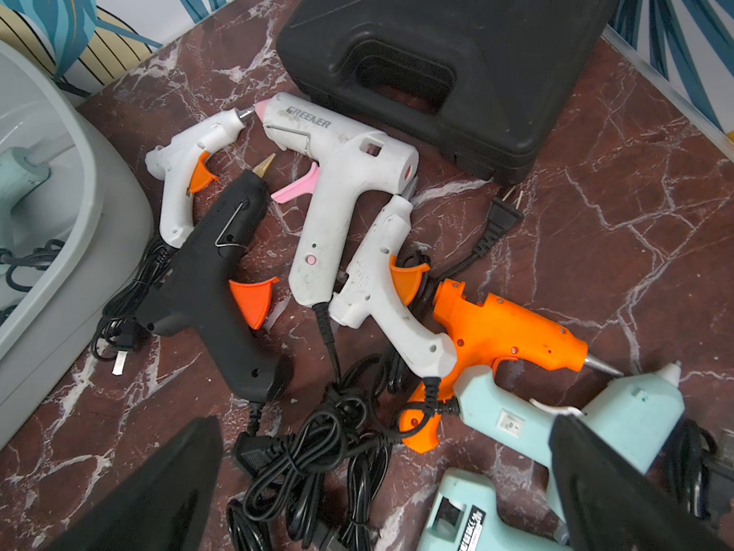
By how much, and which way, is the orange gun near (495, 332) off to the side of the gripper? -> right: 3.0 in
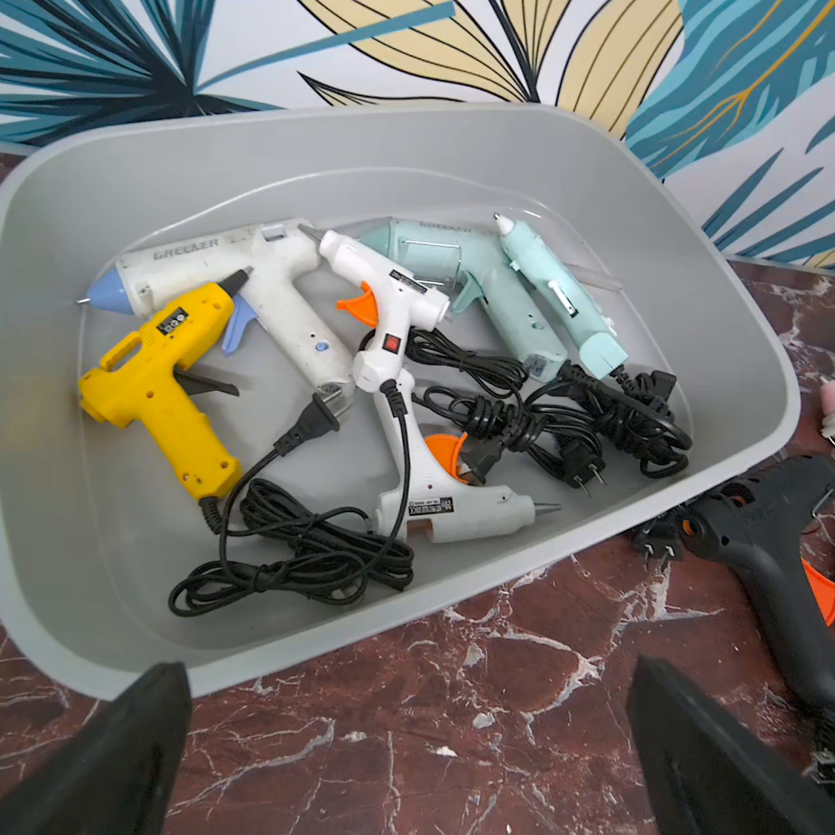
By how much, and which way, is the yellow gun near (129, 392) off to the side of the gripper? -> left: 6.6 in
